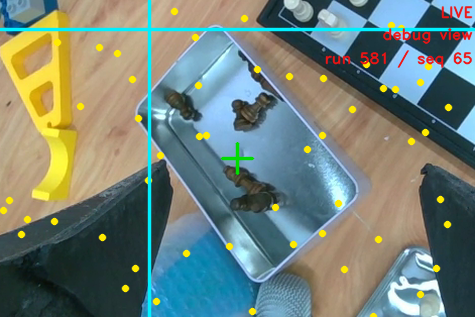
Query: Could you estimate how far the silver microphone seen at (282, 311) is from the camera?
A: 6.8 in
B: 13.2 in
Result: B: 13.2 in
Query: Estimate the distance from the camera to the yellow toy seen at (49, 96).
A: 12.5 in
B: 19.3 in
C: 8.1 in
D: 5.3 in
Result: B: 19.3 in
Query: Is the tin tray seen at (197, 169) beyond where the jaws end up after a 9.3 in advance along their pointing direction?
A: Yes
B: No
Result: B: No
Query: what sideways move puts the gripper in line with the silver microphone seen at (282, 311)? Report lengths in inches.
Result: 0.4 in to the left
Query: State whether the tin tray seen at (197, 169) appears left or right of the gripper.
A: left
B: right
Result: A: left
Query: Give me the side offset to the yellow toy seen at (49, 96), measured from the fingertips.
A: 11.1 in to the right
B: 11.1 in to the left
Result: B: 11.1 in to the left
